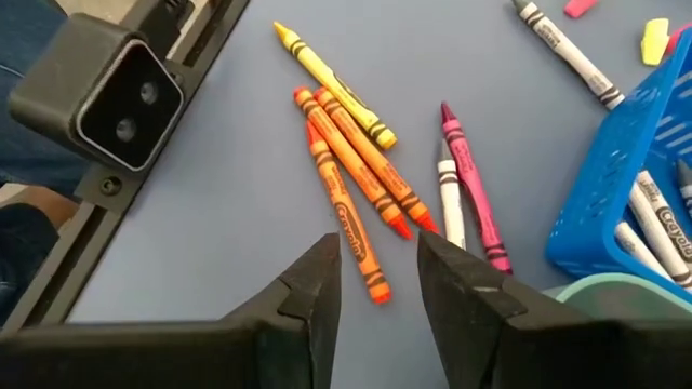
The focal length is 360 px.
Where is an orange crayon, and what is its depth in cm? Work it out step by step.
Pixel: (378, 196)
Opposite edges: (298, 89), (409, 238)
Span in the image = √((409 − 298)² + (238 − 89)²) = 186 px
Physical span ≈ 9.3 cm
Distance from the camera = focal length × physical span ÷ span in the image = 360 × 9.3 ÷ 186 = 18.0 cm
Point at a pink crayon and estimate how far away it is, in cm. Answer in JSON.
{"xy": [467, 171], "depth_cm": 17.4}
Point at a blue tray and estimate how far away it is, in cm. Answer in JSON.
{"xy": [644, 131], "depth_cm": 12.9}
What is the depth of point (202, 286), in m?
0.159
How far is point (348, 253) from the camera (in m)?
0.167
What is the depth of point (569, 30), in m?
0.211
